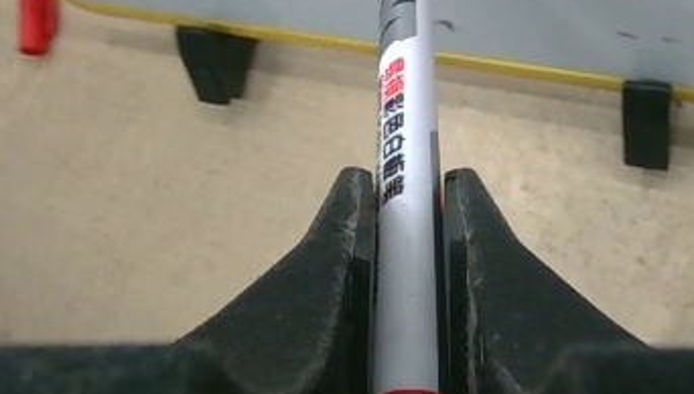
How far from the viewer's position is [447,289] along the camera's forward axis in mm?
120

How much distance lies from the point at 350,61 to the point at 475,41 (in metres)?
0.065

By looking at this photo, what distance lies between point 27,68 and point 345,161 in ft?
0.512

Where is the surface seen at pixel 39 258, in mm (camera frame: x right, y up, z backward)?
(-117, -23, -355)

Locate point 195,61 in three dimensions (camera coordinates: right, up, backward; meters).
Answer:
(-0.051, 0.046, -0.300)

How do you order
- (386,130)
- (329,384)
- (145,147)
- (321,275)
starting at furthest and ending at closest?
(145,147) → (386,130) → (321,275) → (329,384)

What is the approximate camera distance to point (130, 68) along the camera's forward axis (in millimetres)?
347

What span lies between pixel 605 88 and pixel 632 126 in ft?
0.049

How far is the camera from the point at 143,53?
345 millimetres

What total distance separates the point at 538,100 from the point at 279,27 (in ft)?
0.287

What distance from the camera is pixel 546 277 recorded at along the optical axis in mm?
104

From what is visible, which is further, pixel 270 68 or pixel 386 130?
pixel 270 68

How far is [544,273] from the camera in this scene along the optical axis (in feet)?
0.343

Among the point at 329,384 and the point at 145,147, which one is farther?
the point at 145,147

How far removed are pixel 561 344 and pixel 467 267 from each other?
0.024 meters

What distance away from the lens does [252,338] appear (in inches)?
3.42

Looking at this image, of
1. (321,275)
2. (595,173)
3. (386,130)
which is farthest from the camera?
(595,173)

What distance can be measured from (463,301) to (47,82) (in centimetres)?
30.1

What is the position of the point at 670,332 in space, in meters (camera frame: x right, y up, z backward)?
(0.091, -0.038, -0.245)

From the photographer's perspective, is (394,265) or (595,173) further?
(595,173)

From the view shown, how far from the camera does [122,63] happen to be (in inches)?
13.72

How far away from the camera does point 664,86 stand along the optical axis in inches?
8.73

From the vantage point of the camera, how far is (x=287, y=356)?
8.2 cm
